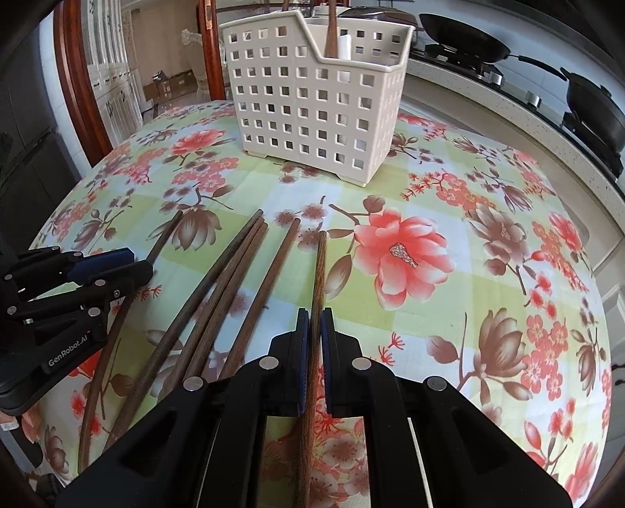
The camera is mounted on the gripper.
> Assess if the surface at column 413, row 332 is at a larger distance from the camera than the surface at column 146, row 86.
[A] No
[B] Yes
A
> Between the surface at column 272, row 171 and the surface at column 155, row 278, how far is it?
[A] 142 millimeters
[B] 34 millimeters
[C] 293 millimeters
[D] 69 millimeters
A
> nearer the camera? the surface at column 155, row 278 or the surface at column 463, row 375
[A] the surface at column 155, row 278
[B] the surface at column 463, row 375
B
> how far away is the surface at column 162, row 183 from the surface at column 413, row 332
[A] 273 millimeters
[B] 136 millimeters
A
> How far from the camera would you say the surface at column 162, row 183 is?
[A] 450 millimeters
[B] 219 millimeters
B
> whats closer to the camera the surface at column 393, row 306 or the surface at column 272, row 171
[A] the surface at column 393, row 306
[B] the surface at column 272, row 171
A
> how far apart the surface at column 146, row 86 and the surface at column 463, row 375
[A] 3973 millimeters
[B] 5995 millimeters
B
